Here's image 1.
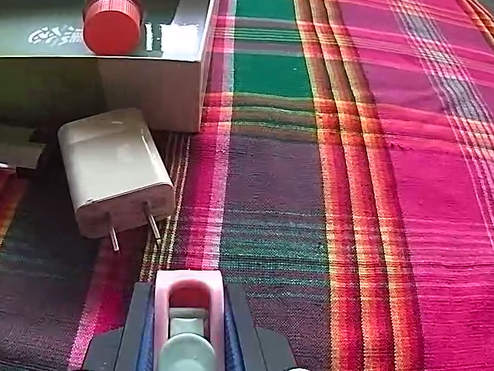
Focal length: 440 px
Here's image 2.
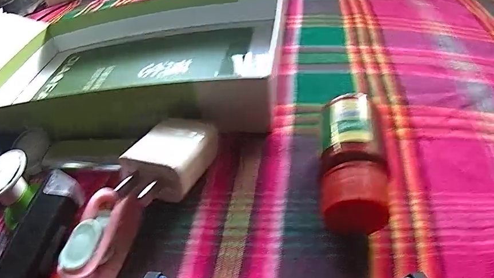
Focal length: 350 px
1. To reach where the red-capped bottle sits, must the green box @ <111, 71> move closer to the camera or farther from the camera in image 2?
closer
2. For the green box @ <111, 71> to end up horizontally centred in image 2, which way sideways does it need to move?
right
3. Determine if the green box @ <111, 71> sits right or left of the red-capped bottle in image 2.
left
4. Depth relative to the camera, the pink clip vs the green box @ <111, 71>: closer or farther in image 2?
closer
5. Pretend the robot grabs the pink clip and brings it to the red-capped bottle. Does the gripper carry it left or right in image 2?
right
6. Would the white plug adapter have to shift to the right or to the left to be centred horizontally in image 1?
right
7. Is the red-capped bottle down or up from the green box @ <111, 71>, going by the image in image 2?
down
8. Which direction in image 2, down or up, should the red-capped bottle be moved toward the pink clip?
down
